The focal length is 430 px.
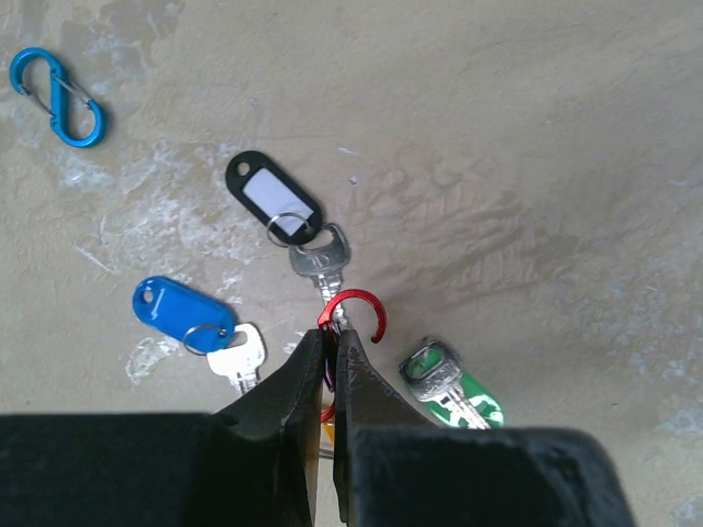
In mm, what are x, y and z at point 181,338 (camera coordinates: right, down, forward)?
(-75, 31, 183)

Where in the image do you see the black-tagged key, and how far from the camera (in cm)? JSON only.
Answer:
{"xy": [314, 261], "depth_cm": 18.0}

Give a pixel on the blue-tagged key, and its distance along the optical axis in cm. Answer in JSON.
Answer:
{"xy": [187, 320], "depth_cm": 18.3}

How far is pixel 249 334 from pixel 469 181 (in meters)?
0.112

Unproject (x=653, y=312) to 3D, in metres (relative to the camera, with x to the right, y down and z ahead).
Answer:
(0.118, 0.018, 0.169)

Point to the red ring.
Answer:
(355, 311)

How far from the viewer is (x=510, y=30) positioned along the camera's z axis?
0.559ft

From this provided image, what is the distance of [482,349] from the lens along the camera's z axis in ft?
0.577

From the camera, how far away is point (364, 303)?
180 mm

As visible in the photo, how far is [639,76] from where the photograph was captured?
0.166m

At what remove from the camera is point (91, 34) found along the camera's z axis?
0.188m

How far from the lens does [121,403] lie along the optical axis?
19.2cm

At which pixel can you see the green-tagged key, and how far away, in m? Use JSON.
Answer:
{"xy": [445, 379], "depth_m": 0.176}

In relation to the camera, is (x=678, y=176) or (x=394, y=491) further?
(x=678, y=176)

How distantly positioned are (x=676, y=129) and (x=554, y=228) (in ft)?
0.197

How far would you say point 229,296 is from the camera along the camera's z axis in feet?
0.609

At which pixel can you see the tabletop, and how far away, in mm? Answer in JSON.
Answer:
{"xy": [528, 166], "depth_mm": 172}

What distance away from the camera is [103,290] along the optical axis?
191mm

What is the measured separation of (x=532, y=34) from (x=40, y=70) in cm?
21.4

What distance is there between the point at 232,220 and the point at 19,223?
0.102 meters

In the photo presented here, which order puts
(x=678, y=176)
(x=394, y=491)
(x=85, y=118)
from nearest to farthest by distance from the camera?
(x=394, y=491), (x=678, y=176), (x=85, y=118)

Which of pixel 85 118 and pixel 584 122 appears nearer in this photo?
pixel 584 122
